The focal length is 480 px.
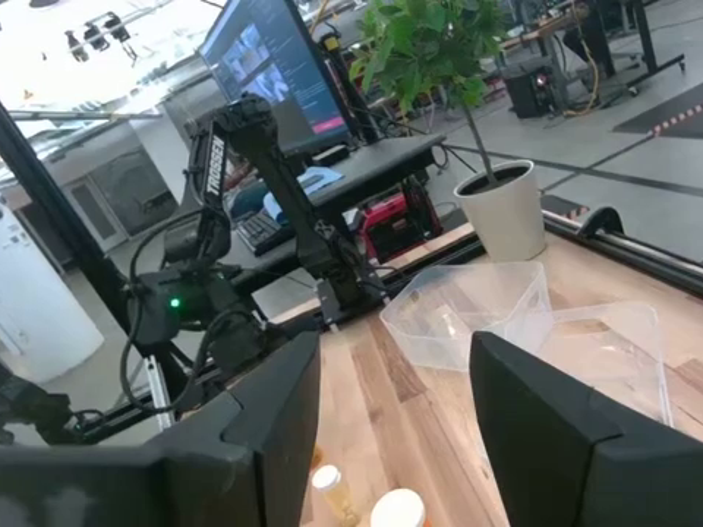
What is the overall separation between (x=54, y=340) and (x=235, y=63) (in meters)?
3.455

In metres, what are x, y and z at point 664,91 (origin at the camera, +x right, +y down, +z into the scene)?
(2.424, -1.337, 3.643)

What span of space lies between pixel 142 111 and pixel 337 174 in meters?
3.608

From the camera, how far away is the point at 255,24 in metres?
1.171

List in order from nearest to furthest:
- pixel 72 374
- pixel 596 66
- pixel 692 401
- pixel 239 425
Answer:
pixel 239 425
pixel 692 401
pixel 72 374
pixel 596 66

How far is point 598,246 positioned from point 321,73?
710 mm

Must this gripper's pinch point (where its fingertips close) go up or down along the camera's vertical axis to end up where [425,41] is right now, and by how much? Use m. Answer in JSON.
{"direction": "up", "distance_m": 0.324}

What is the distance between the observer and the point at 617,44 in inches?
173.54

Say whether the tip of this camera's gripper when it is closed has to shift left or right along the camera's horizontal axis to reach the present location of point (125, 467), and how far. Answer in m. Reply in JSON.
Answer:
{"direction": "left", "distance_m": 0.027}

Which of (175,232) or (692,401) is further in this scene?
(175,232)

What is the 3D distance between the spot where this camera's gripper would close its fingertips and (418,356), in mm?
555

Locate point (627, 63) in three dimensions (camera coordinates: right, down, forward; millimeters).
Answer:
(2540, -1842, 4325)

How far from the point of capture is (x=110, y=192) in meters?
4.411

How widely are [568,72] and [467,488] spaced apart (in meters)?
4.869

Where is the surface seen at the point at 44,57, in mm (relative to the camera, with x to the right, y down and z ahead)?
(-2613, -1750, 3940)

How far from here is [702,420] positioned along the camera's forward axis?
15.84 inches

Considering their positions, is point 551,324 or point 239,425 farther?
point 551,324

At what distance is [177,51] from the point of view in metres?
4.159

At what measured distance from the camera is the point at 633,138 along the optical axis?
309.4cm

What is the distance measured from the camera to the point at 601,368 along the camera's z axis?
19.95 inches

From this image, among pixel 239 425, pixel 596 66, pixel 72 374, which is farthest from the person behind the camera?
pixel 596 66

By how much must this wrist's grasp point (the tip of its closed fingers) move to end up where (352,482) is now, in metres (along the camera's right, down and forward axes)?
(-0.009, 0.223, 0.408)

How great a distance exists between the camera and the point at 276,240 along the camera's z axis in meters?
1.356

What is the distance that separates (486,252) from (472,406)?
13.65 inches

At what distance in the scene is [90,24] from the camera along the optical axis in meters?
3.913

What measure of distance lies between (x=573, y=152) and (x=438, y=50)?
3.118 meters

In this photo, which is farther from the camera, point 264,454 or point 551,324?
point 551,324
